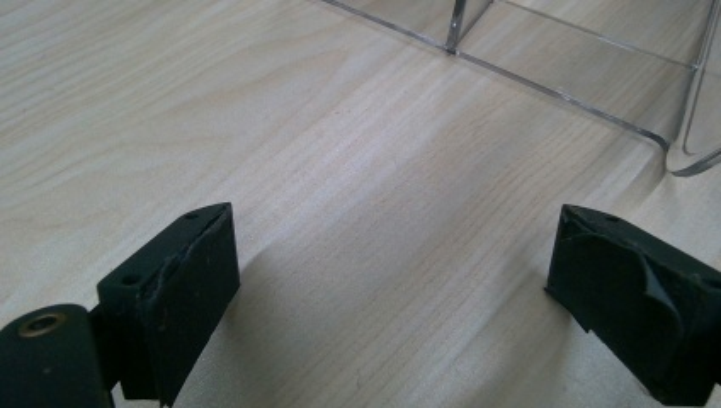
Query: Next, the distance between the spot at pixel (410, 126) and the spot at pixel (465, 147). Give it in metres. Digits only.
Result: 0.020
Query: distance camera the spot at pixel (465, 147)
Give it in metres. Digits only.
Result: 0.124
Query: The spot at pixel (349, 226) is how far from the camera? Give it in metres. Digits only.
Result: 0.111
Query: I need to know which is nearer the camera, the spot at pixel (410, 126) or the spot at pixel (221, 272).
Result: spot at pixel (221, 272)
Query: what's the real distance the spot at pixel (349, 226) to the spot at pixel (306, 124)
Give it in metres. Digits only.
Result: 0.042
